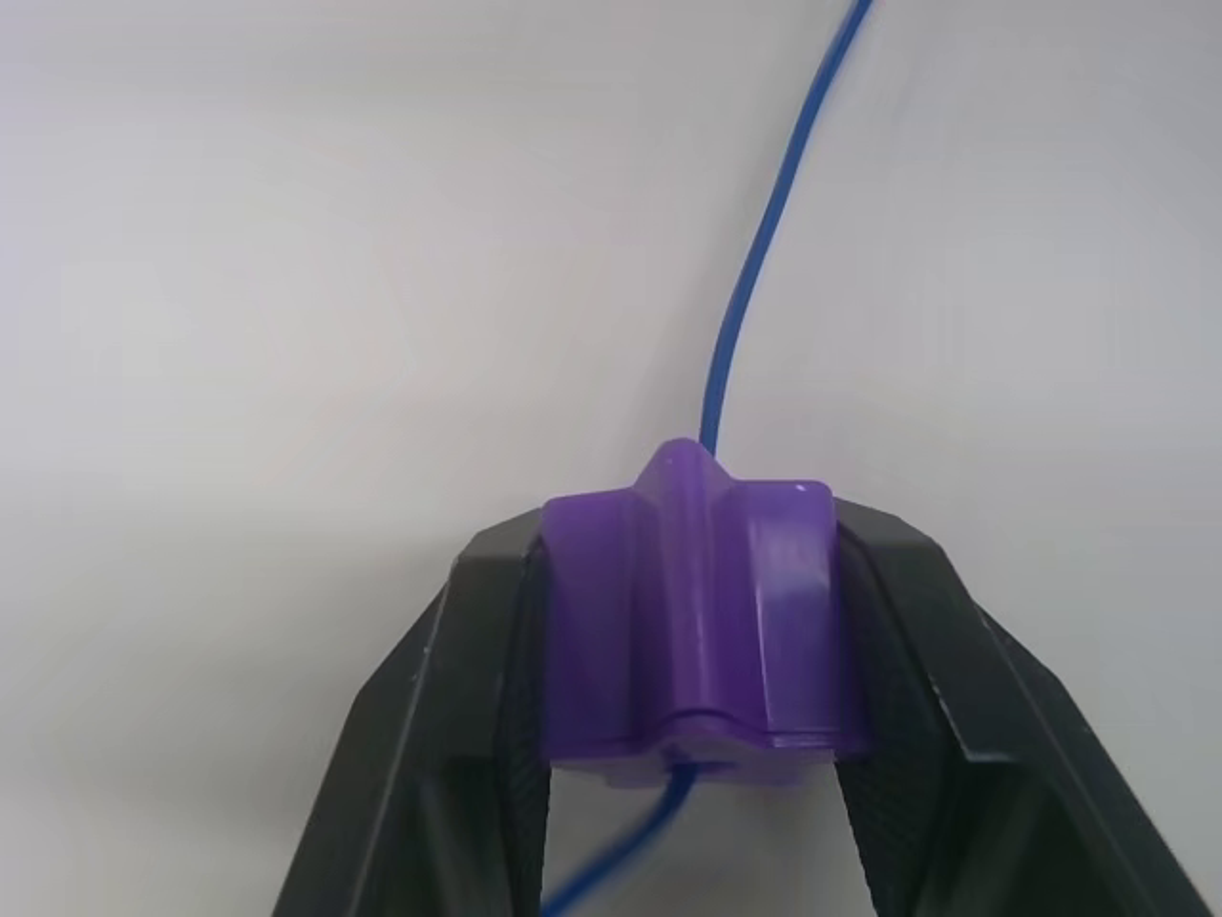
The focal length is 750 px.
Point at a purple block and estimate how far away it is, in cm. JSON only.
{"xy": [697, 640], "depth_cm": 6.9}
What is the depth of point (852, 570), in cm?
7.5
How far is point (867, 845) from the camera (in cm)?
7.6
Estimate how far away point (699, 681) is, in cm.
6.8
